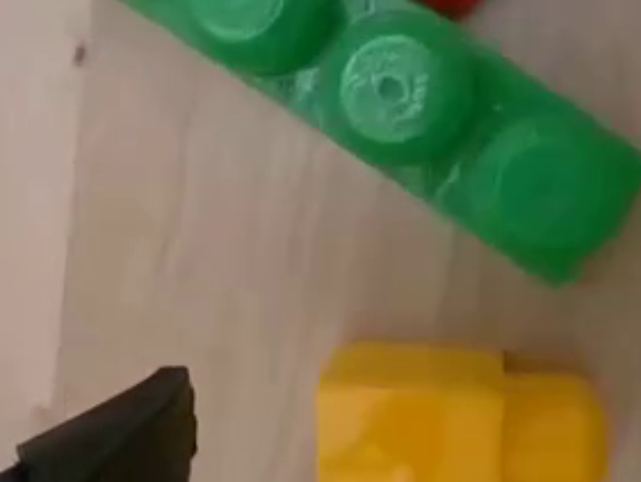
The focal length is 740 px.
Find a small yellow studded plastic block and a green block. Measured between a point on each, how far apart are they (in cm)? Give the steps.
Small yellow studded plastic block: pixel (448, 435), depth ≈ 14.4 cm
Green block: pixel (372, 67), depth ≈ 13.0 cm
Offset across the image ≈ 6.9 cm
Depth offset = 14.4 - 13.0 = 1.4 cm
Distance = sqrt(offset across the image^2 + depth offset^2) = sqrt(6.9^2 + 1.4^2) = 7.0 cm
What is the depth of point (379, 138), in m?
0.130
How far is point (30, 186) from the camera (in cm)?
18.5
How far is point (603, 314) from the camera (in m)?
0.163
